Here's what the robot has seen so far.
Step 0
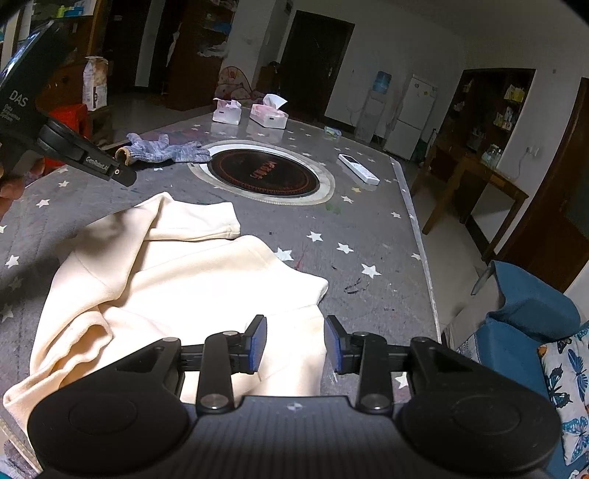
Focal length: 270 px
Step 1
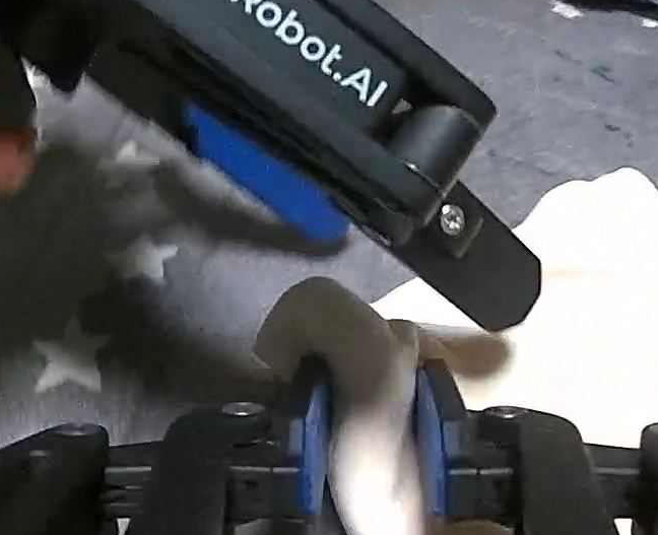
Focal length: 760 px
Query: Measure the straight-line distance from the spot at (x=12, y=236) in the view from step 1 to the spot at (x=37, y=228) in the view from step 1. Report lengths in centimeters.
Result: 0.8 centimetres
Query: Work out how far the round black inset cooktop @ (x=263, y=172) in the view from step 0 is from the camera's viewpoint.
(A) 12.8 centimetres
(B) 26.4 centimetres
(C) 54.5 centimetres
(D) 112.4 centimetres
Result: (C)
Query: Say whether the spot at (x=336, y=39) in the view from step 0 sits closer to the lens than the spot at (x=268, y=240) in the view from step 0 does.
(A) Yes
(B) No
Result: (B)
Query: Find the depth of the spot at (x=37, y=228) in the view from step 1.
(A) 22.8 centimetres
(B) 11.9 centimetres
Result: (A)
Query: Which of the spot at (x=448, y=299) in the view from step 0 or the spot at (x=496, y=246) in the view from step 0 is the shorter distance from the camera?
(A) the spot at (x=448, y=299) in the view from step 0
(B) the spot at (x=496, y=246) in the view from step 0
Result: (A)
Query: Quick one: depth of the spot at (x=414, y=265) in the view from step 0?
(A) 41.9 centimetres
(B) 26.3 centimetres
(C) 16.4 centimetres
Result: (A)
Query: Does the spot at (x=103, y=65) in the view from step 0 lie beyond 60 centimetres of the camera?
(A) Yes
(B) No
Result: (A)
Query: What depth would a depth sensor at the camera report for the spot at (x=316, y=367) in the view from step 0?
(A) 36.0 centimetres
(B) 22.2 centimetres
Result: (B)
